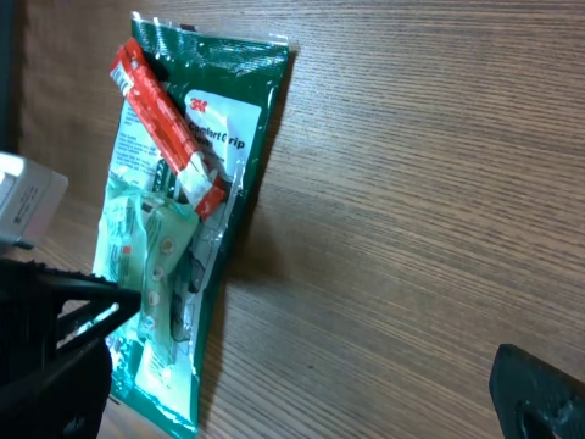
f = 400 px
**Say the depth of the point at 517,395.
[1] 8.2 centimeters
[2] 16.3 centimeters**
1

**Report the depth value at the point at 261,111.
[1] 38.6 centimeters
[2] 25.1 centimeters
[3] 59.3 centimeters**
2

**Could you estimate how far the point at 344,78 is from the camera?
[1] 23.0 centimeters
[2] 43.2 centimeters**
1

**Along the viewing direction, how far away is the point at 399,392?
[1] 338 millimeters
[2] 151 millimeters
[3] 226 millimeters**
3

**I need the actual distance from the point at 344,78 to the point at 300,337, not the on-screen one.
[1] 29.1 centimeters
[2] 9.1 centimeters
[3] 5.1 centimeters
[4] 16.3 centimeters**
4

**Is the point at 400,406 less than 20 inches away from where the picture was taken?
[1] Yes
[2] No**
1

